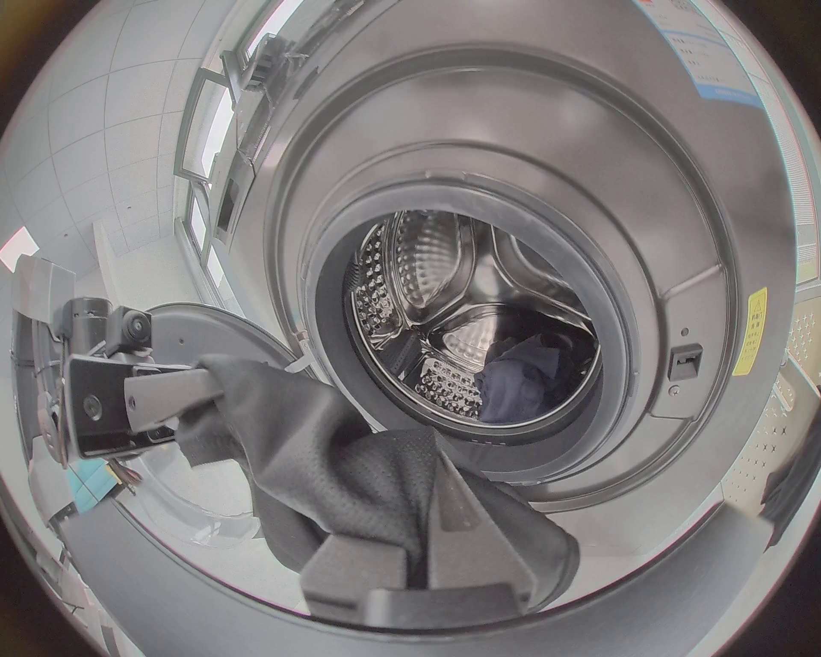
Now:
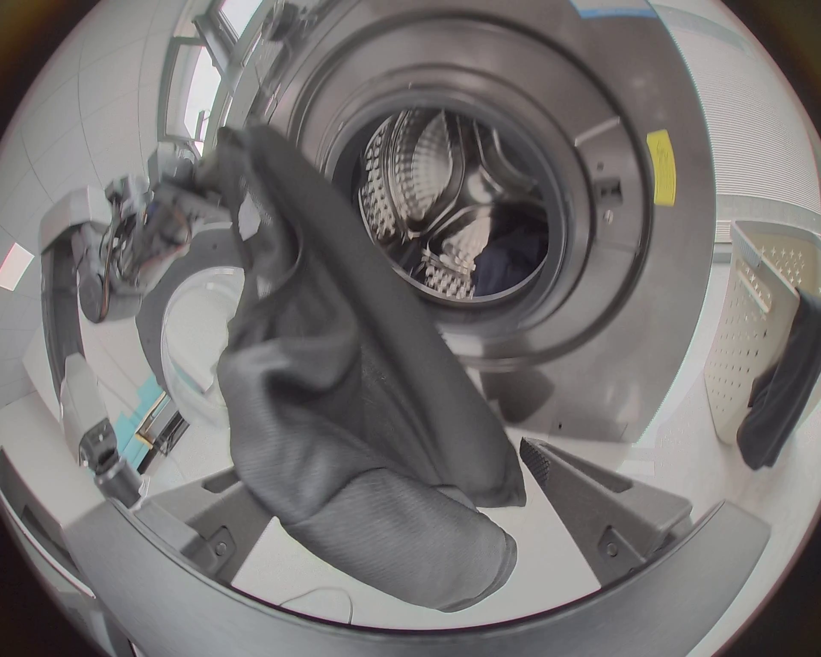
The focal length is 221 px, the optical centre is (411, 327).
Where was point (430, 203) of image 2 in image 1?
[434, 291]
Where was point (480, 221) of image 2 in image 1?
[488, 318]
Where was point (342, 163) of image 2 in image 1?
[330, 265]
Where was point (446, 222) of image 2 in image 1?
[450, 315]
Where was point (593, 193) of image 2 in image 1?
[666, 359]
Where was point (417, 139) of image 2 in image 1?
[423, 222]
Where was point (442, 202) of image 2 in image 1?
[447, 294]
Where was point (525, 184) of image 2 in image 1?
[540, 280]
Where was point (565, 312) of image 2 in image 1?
[596, 470]
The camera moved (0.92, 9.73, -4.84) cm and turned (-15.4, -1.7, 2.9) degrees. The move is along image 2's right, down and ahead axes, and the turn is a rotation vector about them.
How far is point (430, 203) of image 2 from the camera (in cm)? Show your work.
Match in image 1: (434, 291)
Lens distortion: too large to triangulate
Estimated depth ~ 50.1 cm
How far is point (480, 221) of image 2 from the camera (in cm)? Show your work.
Match in image 1: (488, 318)
Lens distortion: too large to triangulate
Estimated depth ~ 47.1 cm
